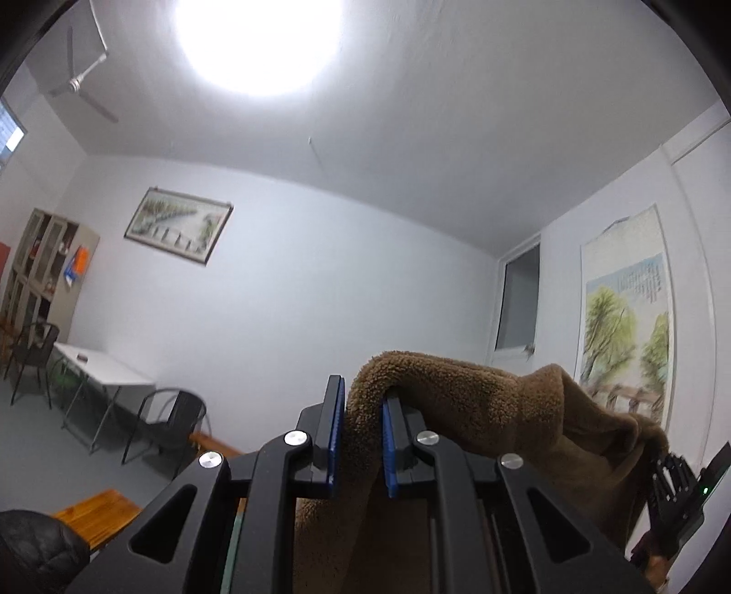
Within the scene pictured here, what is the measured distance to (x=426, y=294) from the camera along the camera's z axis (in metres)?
2.635

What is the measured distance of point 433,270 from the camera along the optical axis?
2.705 metres

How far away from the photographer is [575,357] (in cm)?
143.4

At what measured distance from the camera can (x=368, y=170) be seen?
2.216m

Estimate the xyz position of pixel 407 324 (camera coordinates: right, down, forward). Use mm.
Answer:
(430, 111, 2543)

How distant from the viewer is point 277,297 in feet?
7.810

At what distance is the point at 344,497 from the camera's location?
0.296ft

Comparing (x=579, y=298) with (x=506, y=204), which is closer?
(x=579, y=298)

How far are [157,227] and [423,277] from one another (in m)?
2.797

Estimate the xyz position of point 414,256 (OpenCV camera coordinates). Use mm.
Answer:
(531, -553, 2694)

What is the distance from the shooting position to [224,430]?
2075 millimetres

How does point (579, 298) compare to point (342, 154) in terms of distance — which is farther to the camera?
point (342, 154)

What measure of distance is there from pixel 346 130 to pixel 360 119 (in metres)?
0.173

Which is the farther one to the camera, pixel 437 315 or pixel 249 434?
pixel 437 315

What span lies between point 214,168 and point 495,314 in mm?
3417

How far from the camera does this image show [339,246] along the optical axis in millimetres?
2570

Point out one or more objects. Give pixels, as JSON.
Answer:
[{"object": "fleece", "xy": [480, 411]}]

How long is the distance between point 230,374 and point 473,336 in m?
2.300
